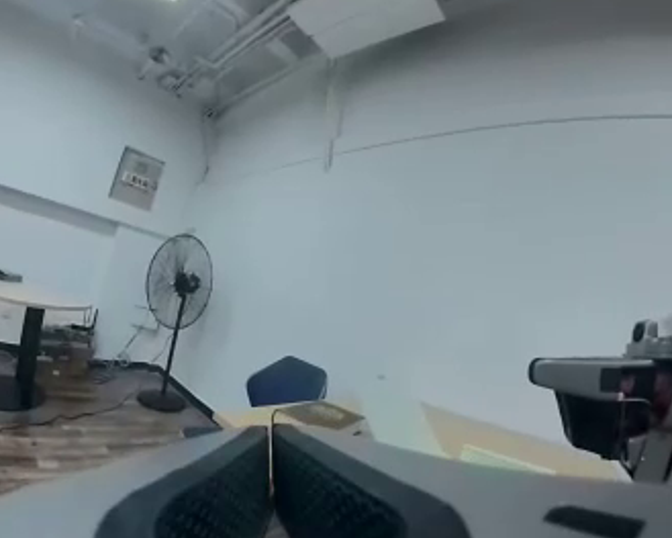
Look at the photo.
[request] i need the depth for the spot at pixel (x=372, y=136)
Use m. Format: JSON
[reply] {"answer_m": 1.895}
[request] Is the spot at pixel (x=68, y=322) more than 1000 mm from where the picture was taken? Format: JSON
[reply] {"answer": true}
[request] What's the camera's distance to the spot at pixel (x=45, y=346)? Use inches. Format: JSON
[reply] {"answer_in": 69.3}
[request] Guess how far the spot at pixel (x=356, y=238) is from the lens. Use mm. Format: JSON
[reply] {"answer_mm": 1807}
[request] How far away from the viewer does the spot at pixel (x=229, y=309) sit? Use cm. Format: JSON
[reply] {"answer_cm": 230.2}
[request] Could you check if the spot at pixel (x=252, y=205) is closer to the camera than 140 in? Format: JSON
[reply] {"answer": true}
